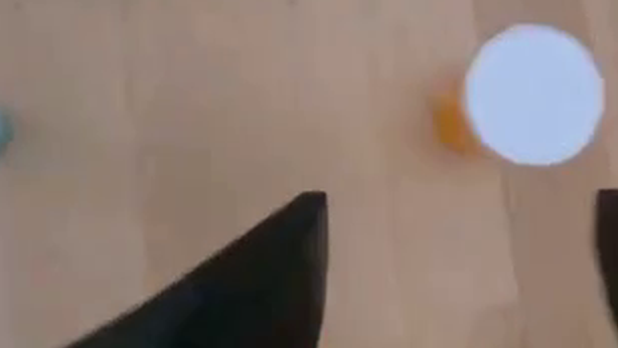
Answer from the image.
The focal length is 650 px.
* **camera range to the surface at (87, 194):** 25.7 cm
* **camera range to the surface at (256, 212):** 25.9 cm
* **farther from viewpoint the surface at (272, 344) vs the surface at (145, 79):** the surface at (145, 79)
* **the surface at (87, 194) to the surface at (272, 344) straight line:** 19.3 cm
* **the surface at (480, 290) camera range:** 26.0 cm
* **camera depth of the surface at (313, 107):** 25.9 cm
